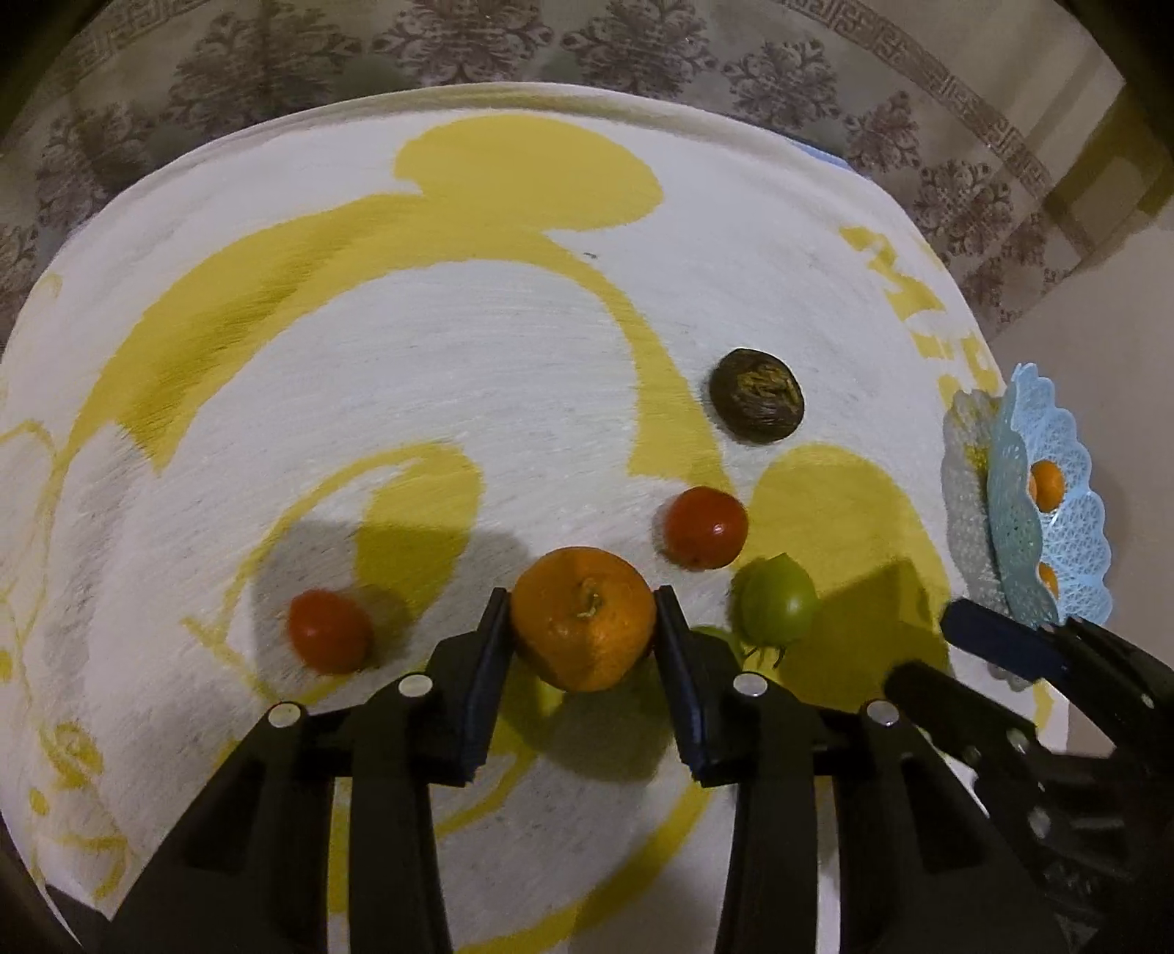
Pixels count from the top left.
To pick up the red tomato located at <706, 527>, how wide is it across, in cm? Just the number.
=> 3.0
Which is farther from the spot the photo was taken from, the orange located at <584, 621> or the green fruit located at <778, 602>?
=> green fruit
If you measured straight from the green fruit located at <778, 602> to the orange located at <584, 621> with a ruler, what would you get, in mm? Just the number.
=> 74
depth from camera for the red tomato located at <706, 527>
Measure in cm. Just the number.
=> 13.8
